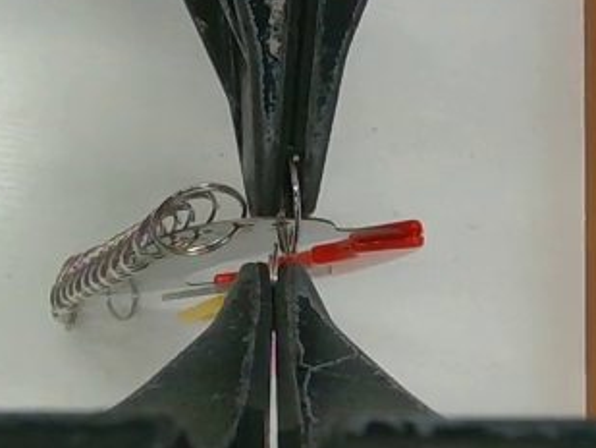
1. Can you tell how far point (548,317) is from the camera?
Roughly 0.392 m.
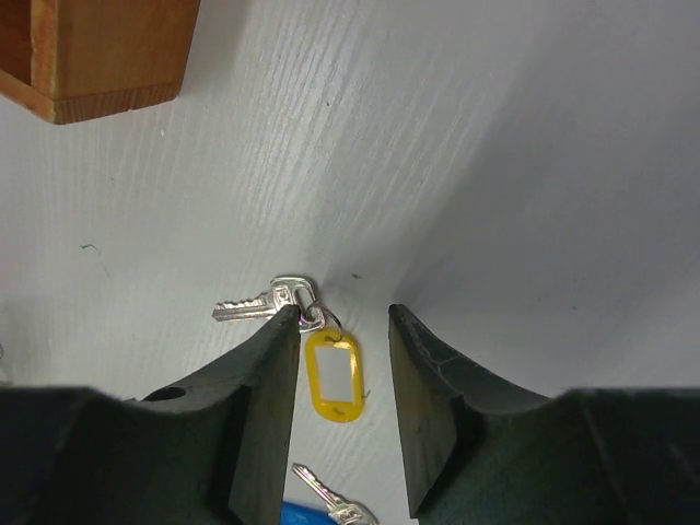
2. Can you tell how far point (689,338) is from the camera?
Roughly 0.127 m.
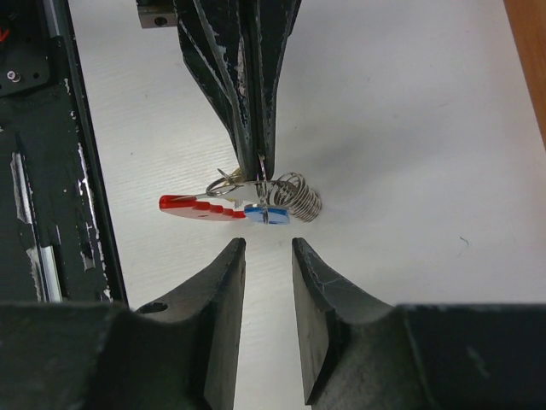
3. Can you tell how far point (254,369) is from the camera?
Roughly 0.290 m.
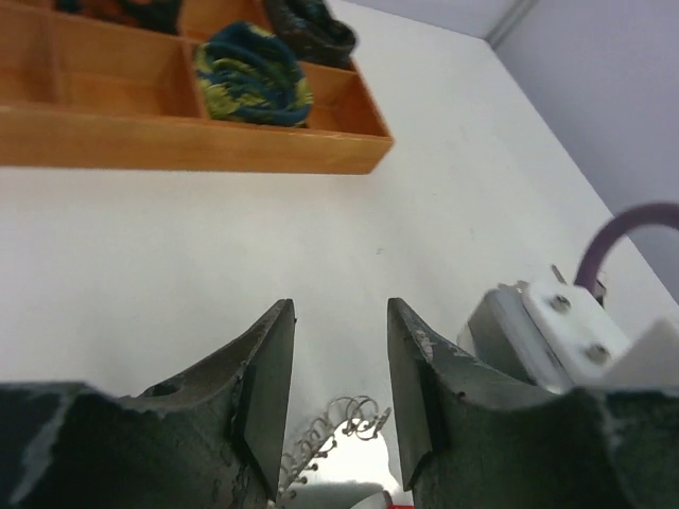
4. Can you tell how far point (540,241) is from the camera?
Roughly 0.510 m.
